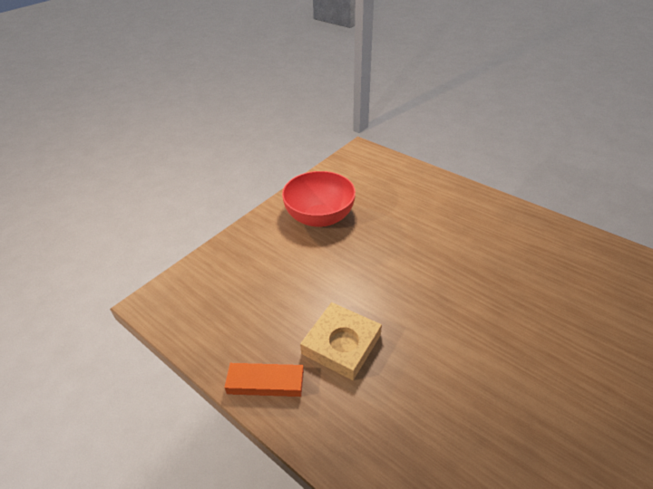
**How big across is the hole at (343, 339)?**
3.9cm

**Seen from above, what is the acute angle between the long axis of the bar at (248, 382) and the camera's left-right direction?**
3 deg

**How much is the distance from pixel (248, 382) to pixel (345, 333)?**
14.0cm

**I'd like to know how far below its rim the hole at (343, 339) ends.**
1.1cm

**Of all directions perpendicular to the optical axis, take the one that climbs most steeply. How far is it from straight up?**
44 deg

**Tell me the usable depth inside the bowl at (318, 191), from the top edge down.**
5.0cm

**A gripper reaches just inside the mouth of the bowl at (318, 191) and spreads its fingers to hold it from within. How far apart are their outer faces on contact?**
11.9cm

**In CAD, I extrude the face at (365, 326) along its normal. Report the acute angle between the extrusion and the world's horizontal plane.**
90 deg

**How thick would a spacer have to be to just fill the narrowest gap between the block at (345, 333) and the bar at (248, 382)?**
2.1cm

